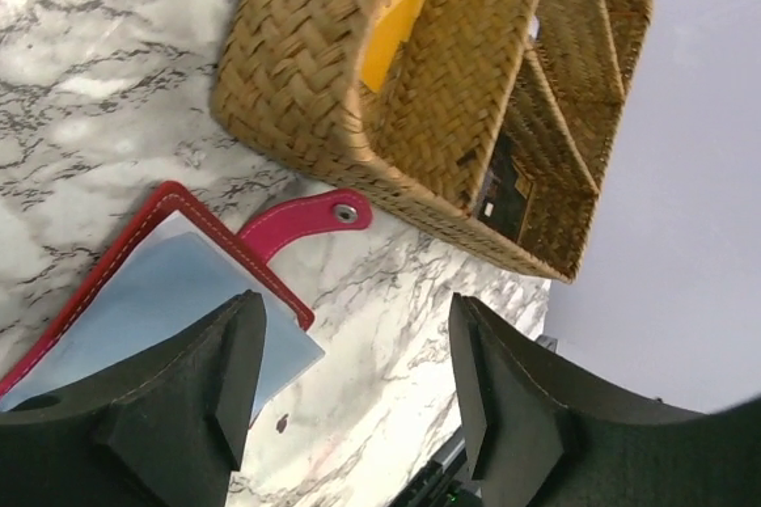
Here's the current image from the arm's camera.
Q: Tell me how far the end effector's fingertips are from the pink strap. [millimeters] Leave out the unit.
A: 58
